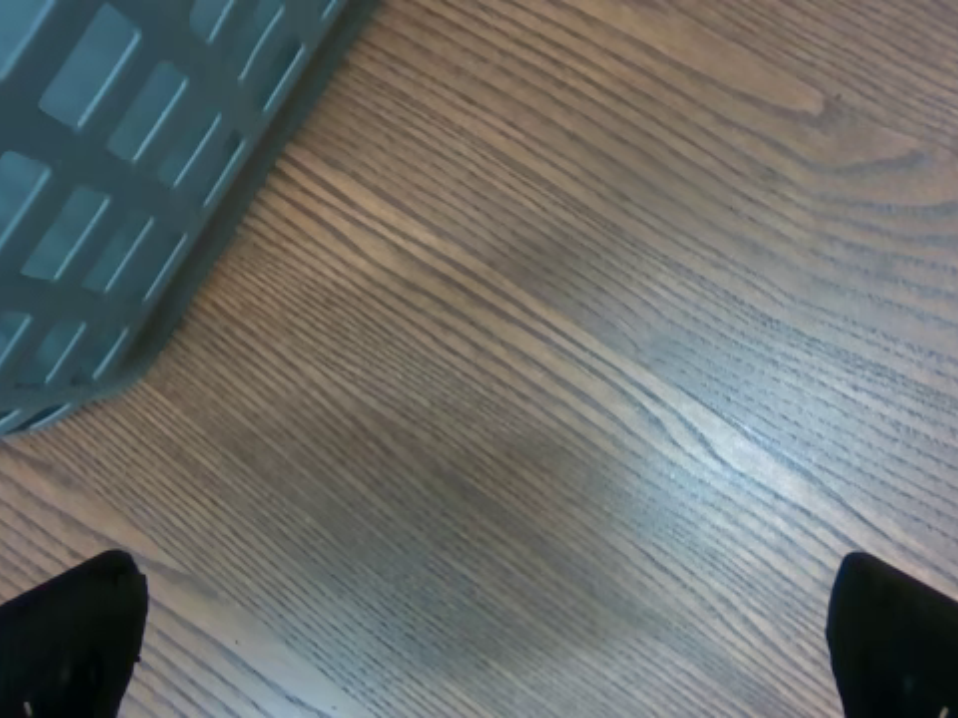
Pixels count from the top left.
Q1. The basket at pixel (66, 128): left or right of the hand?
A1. left

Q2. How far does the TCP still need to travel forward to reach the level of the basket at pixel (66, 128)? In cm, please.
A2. 7.7 centimeters

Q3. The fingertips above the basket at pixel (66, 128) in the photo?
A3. no

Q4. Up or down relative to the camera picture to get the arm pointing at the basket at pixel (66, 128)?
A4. up

